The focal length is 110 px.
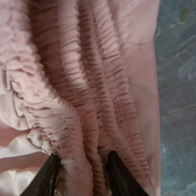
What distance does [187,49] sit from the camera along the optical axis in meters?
0.096

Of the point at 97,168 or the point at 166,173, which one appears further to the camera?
the point at 166,173

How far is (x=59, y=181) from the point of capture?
0.256 ft

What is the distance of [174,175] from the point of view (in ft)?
0.341

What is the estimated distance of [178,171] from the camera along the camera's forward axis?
0.339 ft

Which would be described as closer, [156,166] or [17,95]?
[17,95]

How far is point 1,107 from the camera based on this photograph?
0.248 feet

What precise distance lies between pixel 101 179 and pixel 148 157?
41mm

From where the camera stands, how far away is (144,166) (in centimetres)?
8.9

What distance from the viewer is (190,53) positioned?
0.314ft

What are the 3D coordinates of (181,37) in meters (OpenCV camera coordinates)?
(0.064, -0.044, 0.095)

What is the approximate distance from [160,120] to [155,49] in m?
0.055

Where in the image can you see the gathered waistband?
(79, 85)

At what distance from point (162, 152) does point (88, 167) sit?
6.6cm

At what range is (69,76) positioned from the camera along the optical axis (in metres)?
0.072

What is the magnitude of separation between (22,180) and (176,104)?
0.147 metres

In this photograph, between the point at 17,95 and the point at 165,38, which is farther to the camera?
the point at 165,38

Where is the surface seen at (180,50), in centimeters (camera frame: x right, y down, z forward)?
(6.3, -3.5, 9.6)
